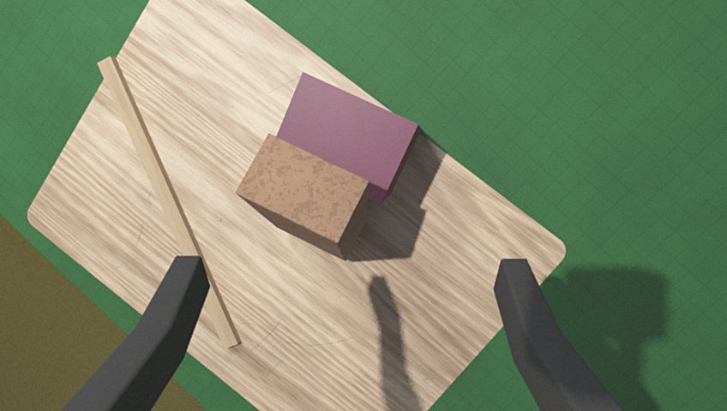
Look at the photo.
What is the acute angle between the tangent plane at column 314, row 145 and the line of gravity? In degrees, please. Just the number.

90

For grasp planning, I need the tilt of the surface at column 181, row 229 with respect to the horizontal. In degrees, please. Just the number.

1

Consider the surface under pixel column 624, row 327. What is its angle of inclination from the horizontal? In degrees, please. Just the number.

0

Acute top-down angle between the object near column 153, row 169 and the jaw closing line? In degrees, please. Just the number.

67

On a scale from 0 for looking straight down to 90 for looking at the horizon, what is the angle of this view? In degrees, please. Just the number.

12

